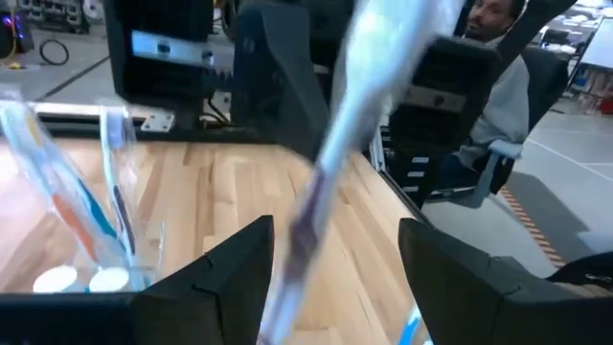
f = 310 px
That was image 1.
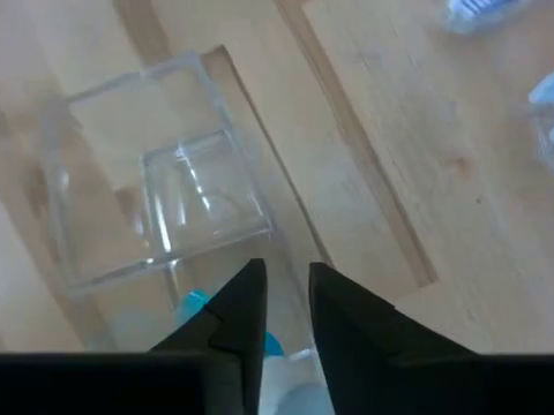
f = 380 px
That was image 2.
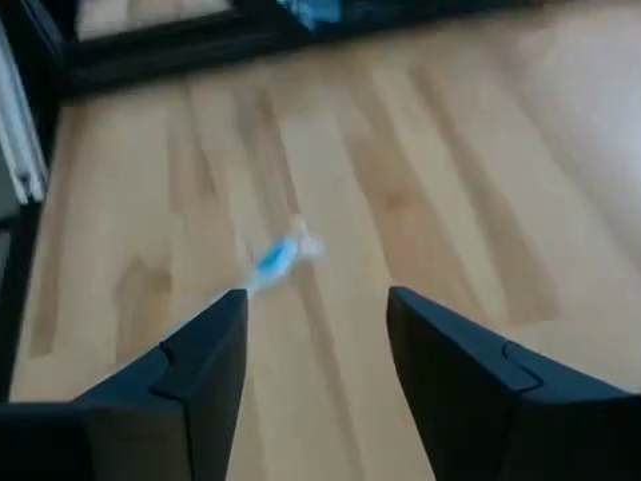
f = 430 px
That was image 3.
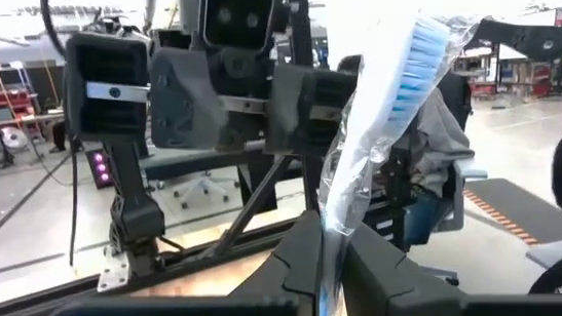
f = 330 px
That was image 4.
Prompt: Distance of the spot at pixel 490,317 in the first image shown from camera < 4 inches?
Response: yes

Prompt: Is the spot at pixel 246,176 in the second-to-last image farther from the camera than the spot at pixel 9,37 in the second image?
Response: yes

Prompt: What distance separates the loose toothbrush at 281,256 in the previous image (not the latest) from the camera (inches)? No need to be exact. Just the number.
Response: 11

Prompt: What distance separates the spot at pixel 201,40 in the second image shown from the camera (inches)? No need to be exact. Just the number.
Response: 8

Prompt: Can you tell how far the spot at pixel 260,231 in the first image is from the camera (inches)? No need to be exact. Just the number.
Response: 4

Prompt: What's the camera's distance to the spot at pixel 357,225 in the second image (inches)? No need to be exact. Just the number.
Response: 8

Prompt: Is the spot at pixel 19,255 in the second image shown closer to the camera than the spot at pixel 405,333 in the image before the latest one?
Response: no

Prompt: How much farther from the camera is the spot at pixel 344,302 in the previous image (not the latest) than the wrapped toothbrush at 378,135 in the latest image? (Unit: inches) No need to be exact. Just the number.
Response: 7

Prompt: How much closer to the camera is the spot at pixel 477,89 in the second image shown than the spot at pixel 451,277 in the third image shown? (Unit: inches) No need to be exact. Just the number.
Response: 3

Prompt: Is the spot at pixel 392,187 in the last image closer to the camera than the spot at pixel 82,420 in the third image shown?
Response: no

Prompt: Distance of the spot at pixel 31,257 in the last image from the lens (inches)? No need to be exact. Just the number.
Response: 110

